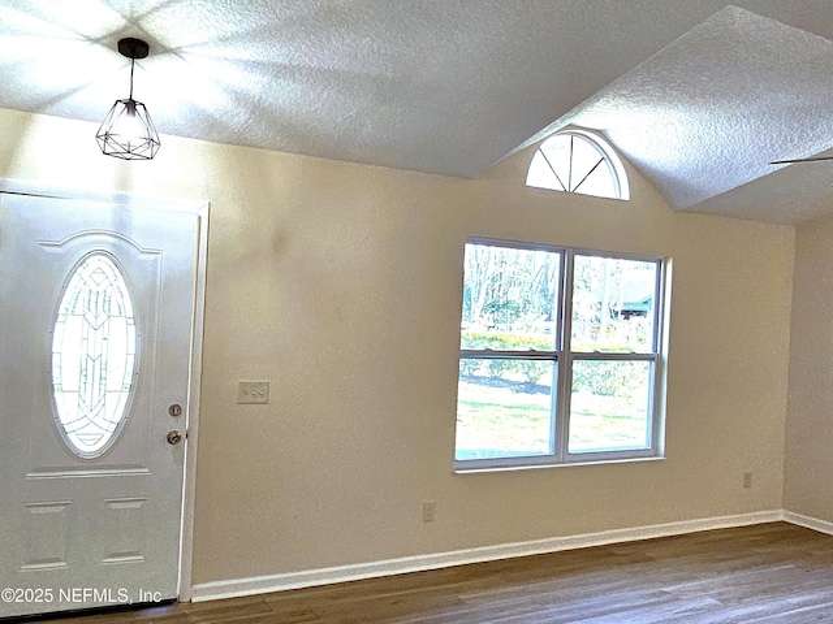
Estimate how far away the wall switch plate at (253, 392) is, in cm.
350.8
